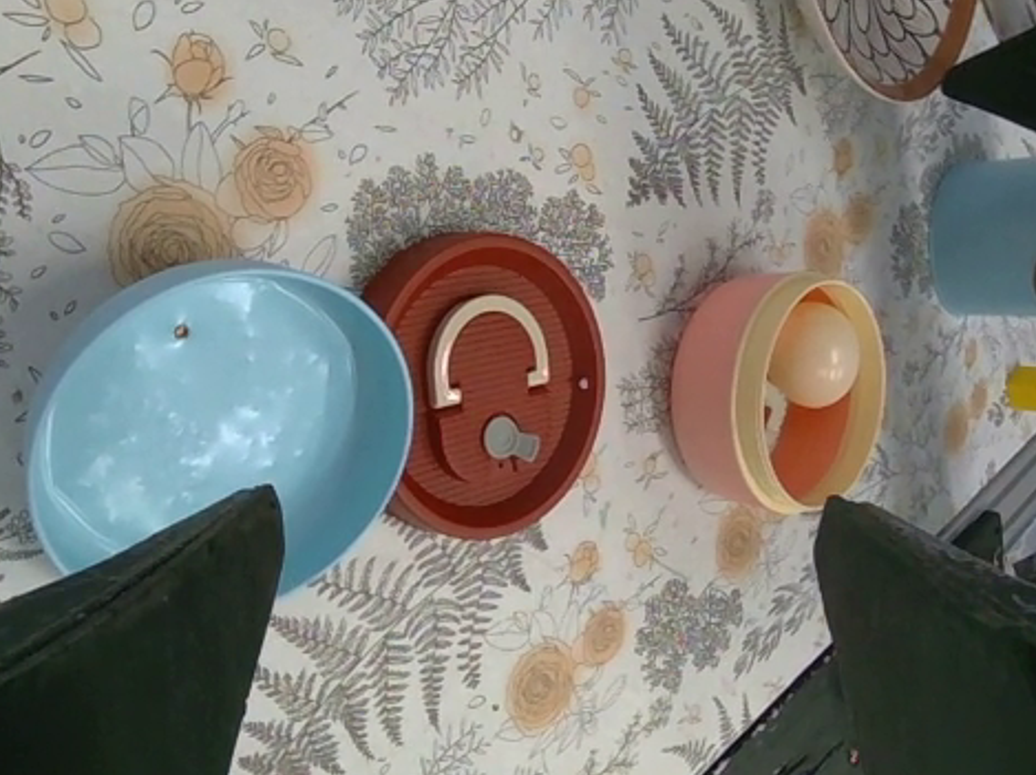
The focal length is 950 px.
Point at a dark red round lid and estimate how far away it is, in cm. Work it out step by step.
Pixel: (478, 299)
Edges: (473, 236), (509, 534)
Size in the image = √((509 - 473)² + (534 - 236)²) = 300 px
True size ≈ 11.3 cm
Depth = focal length × true size / size in the image = 950 × 11.3 / 300 = 35.8 cm
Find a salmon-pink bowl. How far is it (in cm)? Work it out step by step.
Pixel: (763, 460)
Edges: (777, 274), (777, 511)
Size in the image = 511 - 274 = 237 px
True size ≈ 10.8 cm
Depth = focal length × true size / size in the image = 950 × 10.8 / 237 = 43.3 cm
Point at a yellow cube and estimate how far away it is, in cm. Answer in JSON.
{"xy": [1030, 380], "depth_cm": 73.3}
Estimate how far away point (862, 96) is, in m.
0.552
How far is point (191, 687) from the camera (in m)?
0.114
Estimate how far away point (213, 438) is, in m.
0.290
